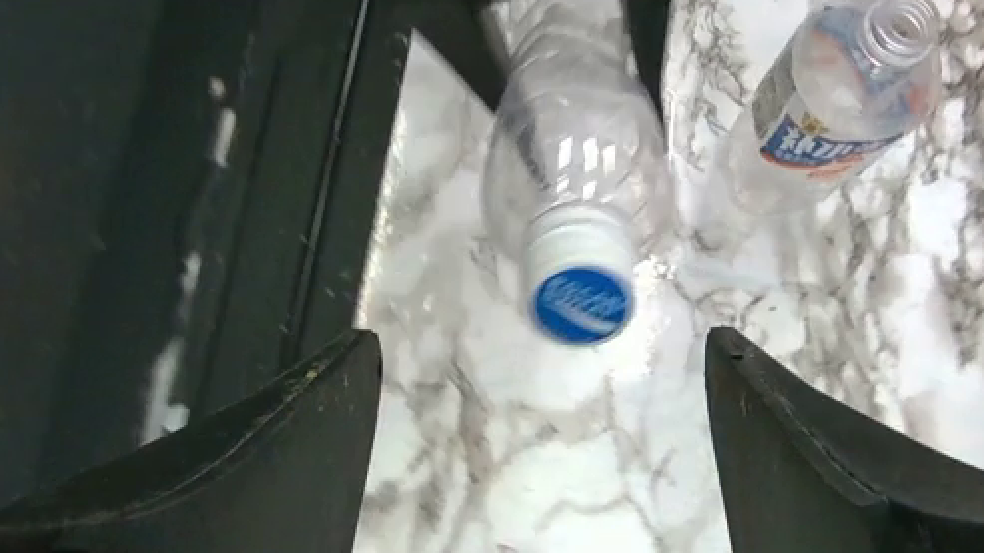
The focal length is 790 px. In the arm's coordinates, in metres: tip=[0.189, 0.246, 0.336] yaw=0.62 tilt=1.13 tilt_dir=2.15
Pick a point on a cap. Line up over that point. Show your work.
Cap: pixel (577, 256)
Where the gripper would land: (520, 422)
Error right in the picture: about 0.011 m
Error up in the picture: about 0.027 m
Picture right, in the arm's axes = (cos(yaw), sin(yaw)) = (cos(0.62), sin(0.62)) = (0.814, 0.581)
Picture up, in the arm's axes = (-sin(yaw), cos(yaw)) = (-0.581, 0.814)
Move = error right * picture right + error up * picture up = 0.011 * (0.814, 0.581) + 0.027 * (-0.581, 0.814) = (-0.007, 0.028) m
Target = tip + move = (0.189, 0.246) + (-0.007, 0.028) = (0.182, 0.274) m
Length of the move = sqrt((-0.007)^2 + 0.028^2) = 0.029 m
Lined up already (within 0.02 m)? 0.029 >= 0.02, so no
